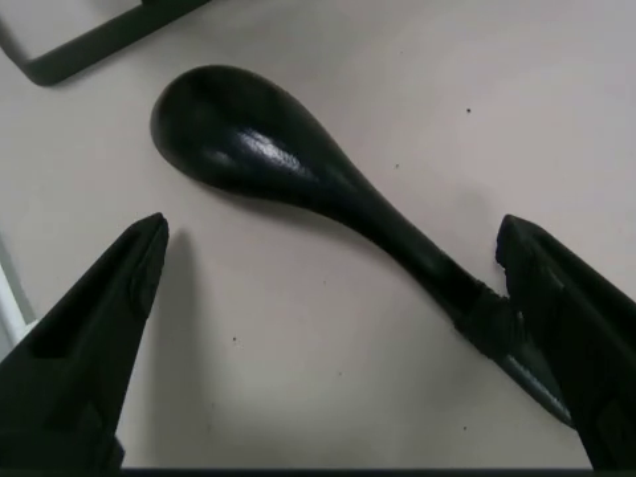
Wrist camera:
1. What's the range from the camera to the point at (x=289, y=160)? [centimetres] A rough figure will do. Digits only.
11
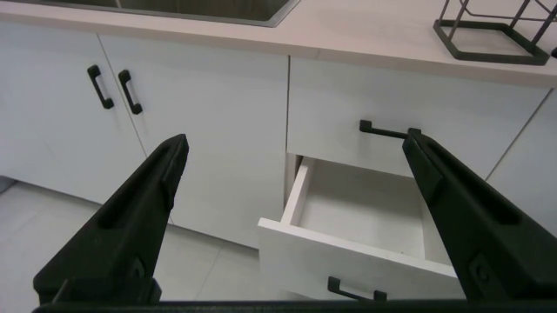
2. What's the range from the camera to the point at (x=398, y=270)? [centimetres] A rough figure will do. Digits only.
44
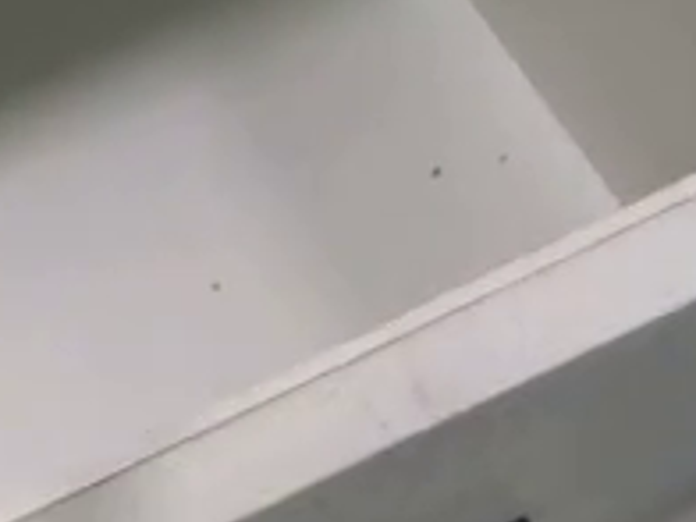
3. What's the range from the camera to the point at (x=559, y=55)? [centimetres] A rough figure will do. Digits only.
41
